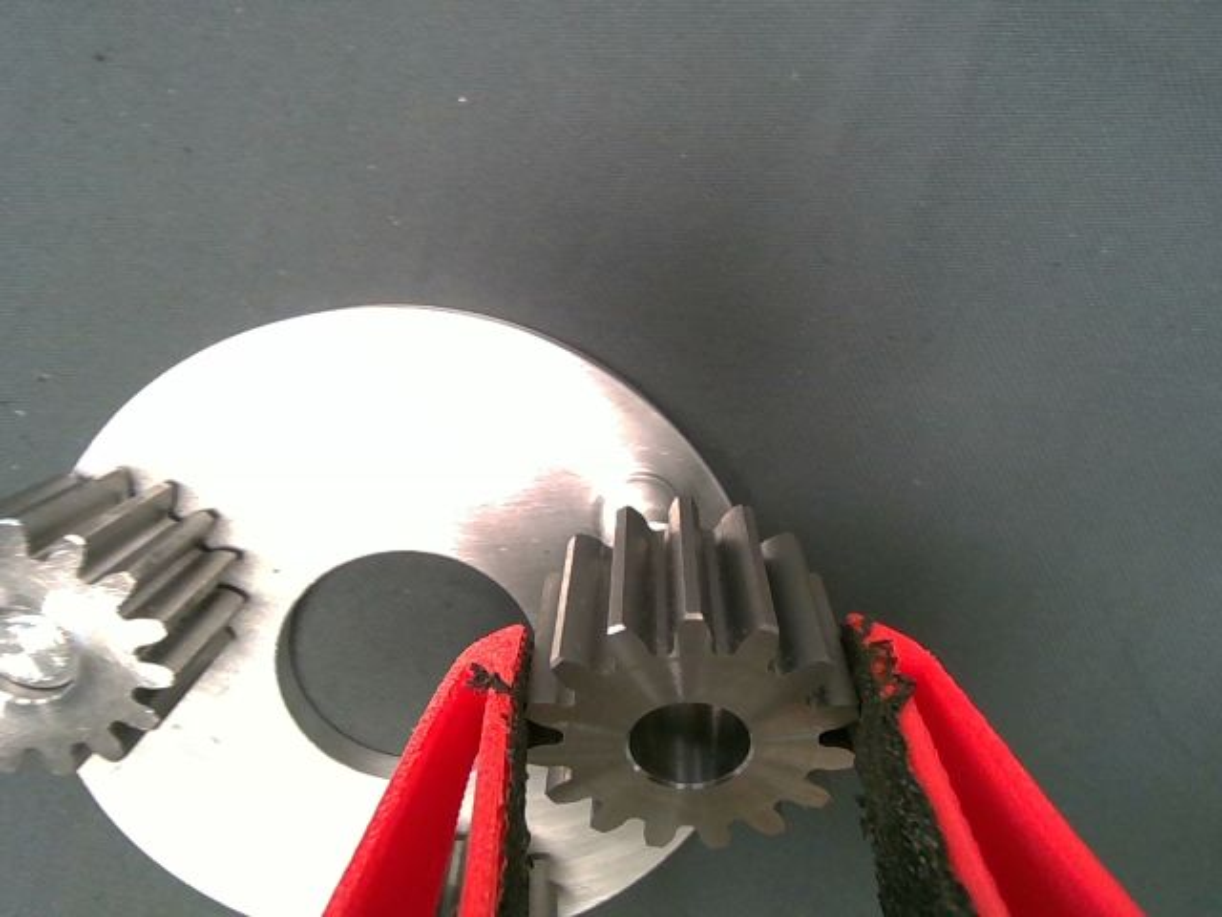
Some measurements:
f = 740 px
The image puts the smaller gear at a depth of 8 centimetres.
Edge to edge, the smaller gear spans 4 centimetres.
The image puts the plate at a depth of 13 centimetres.
The z-distance from the camera to the small peg is 13 centimetres.
